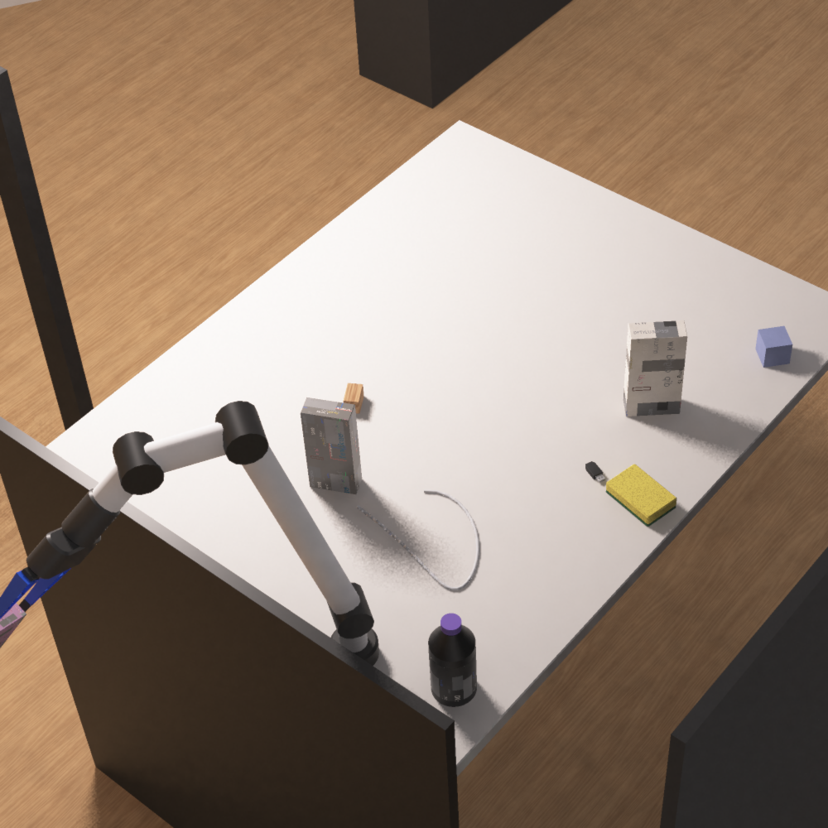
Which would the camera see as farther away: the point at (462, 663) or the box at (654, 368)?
The box at (654, 368)
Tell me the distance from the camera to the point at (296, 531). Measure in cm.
About 236 centimeters
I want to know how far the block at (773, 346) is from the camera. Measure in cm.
About 298 centimeters
